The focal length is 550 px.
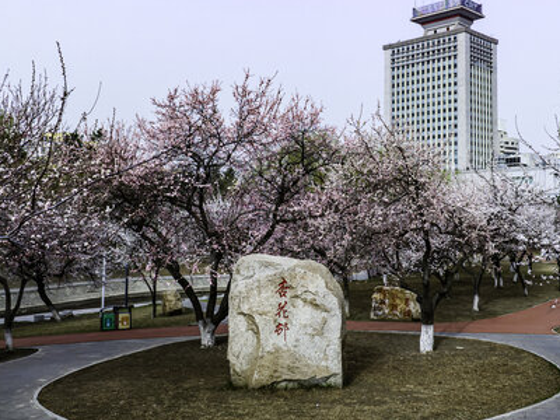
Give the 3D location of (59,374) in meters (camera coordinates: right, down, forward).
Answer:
(-5.65, 4.23, 14.11)

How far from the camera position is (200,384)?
12.6m

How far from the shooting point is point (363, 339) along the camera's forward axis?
18.3 meters

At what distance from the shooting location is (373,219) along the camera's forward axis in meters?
16.7

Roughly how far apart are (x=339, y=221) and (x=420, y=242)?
976 centimetres

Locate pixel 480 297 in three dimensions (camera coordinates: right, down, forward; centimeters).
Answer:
(1105, 481, 2946)

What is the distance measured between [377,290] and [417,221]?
31.2 ft

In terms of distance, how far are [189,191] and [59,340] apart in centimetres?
890

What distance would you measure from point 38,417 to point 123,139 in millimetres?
10282

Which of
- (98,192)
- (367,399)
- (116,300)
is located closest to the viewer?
(367,399)

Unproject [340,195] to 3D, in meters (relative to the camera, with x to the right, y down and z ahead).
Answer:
(1.98, -0.47, 17.61)

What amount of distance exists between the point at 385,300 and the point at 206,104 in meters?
12.4

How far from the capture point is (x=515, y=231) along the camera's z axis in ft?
88.4

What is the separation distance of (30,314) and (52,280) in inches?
139

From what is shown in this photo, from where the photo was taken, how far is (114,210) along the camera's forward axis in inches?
668

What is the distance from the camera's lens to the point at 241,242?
1780cm

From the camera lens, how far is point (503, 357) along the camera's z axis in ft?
47.7

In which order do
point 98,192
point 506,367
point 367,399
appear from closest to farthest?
point 367,399, point 506,367, point 98,192

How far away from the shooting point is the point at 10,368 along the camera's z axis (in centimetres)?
1506

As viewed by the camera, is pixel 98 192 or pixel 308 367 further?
pixel 98 192

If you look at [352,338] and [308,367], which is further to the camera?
[352,338]

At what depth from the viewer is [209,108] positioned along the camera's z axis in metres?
15.9

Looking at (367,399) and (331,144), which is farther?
(331,144)
